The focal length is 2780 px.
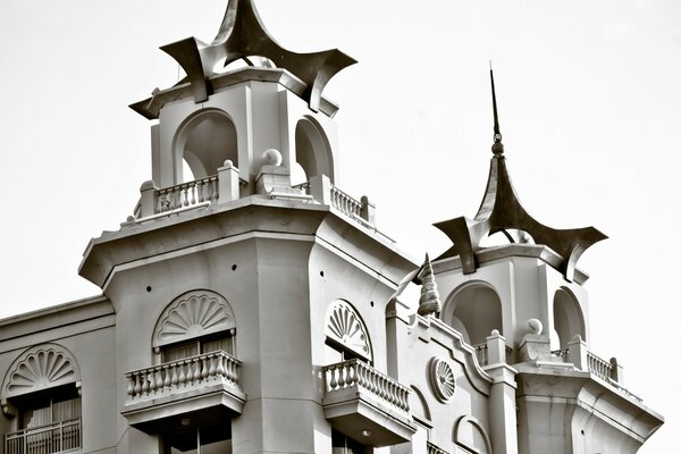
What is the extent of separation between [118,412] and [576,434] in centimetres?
1469

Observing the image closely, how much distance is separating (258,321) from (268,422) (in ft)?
8.28

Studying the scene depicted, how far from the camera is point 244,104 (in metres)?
67.6

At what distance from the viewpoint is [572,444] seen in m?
74.4

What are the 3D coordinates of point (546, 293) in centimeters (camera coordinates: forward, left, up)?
(7731, -573, -185)

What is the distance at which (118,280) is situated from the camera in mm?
66438

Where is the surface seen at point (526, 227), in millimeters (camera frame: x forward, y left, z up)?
(79438, -5305, -16)

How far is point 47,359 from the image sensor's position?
67.7 m

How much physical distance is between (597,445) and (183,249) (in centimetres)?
1577

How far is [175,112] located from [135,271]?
4656 mm

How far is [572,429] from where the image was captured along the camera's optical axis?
245 feet

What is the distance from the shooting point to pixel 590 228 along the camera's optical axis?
78062 millimetres

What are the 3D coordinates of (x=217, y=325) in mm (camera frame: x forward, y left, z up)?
(65062, 2883, -2299)

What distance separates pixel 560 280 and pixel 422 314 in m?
6.82

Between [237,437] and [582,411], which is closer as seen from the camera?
[237,437]

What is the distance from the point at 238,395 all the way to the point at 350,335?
13.3 feet

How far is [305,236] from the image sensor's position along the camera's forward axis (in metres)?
65.4

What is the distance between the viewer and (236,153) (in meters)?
69.4

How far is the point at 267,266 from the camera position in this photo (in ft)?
214
